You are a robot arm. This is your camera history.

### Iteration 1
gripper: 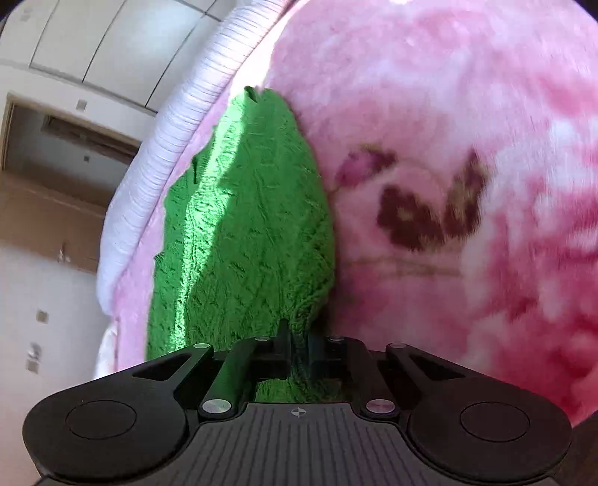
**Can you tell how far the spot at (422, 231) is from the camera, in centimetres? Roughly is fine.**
About 16 cm.

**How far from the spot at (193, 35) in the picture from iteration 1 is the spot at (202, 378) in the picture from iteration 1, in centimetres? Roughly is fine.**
About 229 cm.


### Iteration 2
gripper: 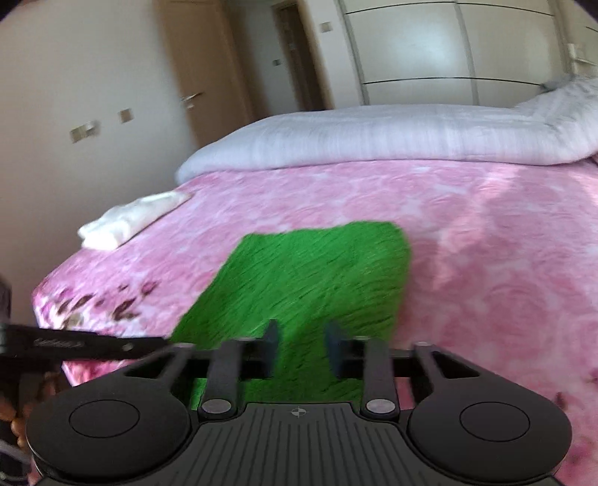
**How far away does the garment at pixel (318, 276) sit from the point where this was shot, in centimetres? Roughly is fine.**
About 29 cm.


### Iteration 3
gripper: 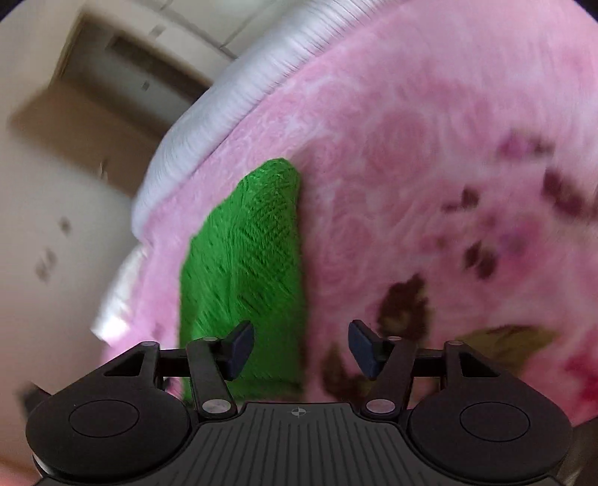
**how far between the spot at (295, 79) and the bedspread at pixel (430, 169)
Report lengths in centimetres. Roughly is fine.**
About 54 cm.

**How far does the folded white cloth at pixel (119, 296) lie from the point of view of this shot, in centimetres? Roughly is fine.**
About 74 cm.

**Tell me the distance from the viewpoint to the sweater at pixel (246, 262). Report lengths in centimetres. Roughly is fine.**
About 26 cm.


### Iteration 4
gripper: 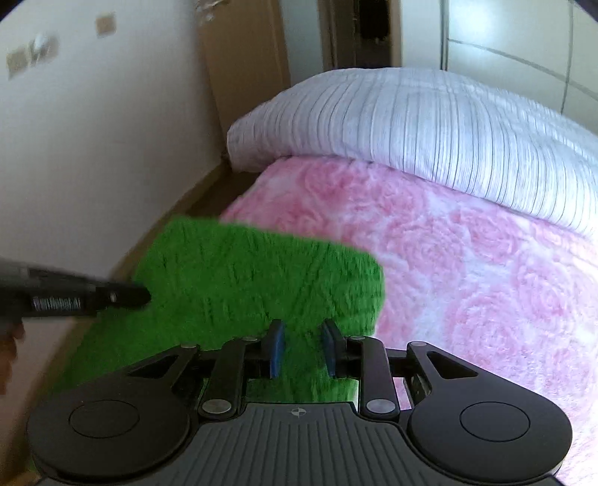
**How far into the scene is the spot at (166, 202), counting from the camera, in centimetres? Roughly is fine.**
About 132 cm.

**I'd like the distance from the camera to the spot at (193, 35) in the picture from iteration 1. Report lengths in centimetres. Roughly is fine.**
About 146 cm.

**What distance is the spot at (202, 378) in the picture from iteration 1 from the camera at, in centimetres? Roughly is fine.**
About 8 cm.

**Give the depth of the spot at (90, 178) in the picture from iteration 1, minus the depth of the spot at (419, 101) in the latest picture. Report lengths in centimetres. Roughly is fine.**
230 cm.

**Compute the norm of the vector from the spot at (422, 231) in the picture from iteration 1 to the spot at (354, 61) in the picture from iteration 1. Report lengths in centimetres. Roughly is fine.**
About 25 cm.

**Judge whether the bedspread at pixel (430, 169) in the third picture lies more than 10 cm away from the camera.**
Yes.

